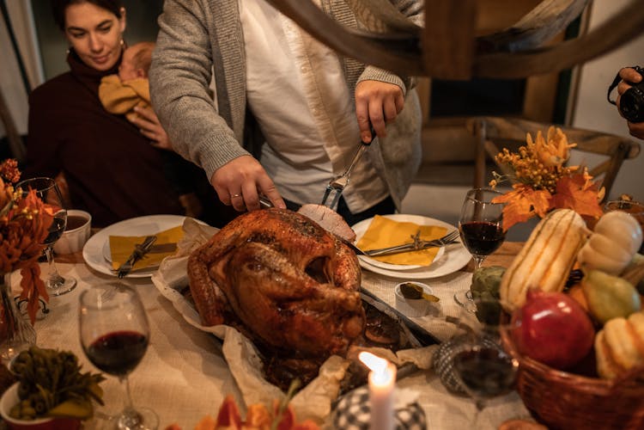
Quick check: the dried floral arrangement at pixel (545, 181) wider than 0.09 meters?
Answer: Yes
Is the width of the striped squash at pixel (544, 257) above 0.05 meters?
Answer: Yes
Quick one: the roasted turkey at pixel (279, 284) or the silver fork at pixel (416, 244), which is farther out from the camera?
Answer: silver fork
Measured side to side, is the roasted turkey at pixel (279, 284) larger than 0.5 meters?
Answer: No
